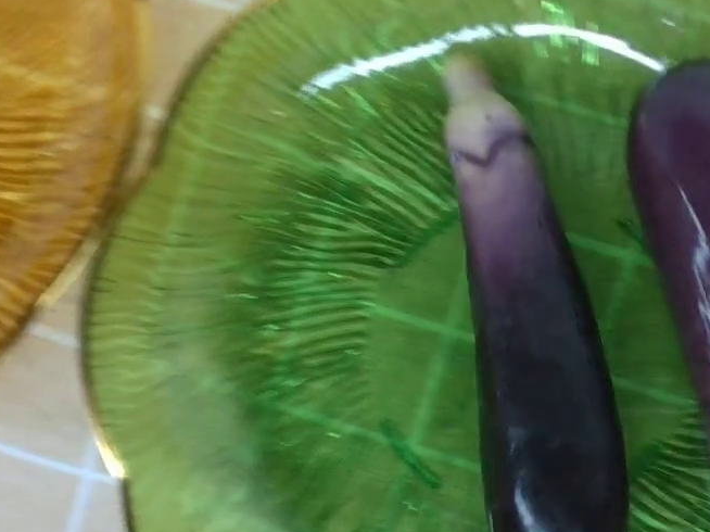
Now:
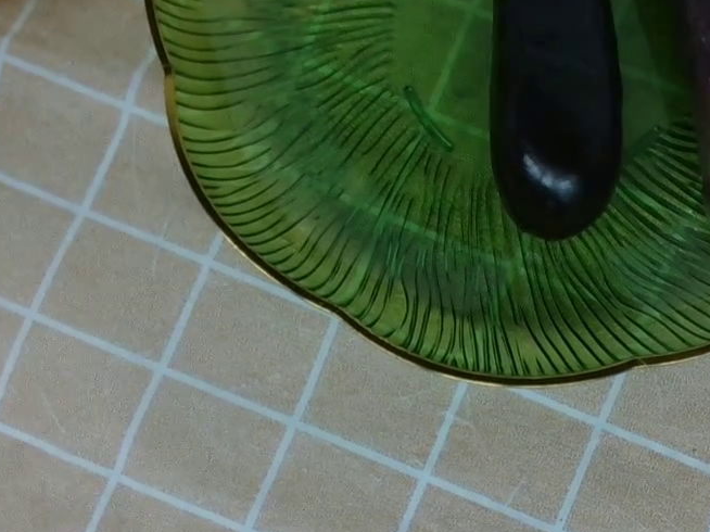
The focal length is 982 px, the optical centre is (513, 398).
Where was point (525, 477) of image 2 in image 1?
out of view
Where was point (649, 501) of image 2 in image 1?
out of view
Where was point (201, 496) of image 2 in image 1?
out of view
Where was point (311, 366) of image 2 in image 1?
out of view
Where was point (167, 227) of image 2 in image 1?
out of view
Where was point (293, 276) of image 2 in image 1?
out of view
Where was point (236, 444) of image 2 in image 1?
out of view
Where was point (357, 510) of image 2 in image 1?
out of view
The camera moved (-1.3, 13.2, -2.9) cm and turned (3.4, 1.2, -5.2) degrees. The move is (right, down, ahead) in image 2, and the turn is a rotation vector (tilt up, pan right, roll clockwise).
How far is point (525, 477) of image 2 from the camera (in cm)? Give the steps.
In image 1: out of view, so can't triangulate
Depth by eye ≈ 33.6 cm
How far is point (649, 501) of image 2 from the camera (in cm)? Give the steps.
In image 1: out of view, so can't triangulate
Depth by eye ≈ 33.4 cm
